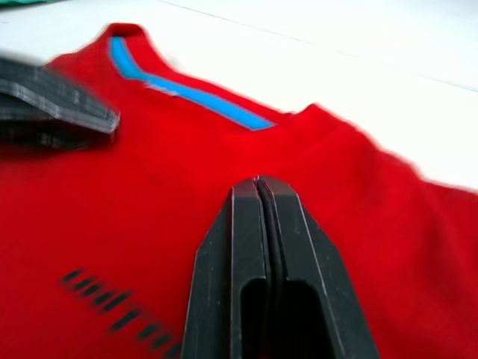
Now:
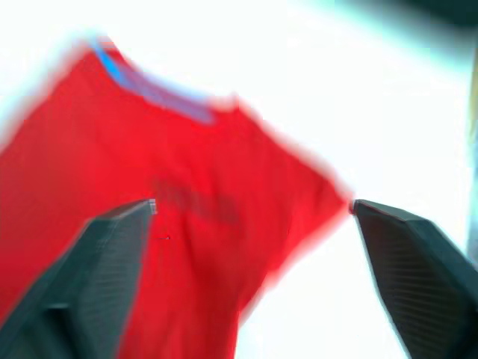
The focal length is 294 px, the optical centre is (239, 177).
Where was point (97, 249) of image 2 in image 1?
on the gripper
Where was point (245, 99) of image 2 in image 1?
out of view
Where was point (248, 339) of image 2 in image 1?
out of view
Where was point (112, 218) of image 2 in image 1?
on the gripper
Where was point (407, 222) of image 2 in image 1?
on the gripper
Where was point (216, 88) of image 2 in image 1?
out of view
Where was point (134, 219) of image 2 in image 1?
on the gripper
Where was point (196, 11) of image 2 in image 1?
out of view
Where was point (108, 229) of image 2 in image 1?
on the gripper
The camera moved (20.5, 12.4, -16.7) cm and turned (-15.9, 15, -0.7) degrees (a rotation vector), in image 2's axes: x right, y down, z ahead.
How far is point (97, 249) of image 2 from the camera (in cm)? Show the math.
In image 1: it moves with the camera, so can't triangulate
Estimated depth ~ 6.6 cm
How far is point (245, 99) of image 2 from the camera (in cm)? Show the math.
In image 1: out of view, so can't triangulate
Estimated depth ~ 28.3 cm
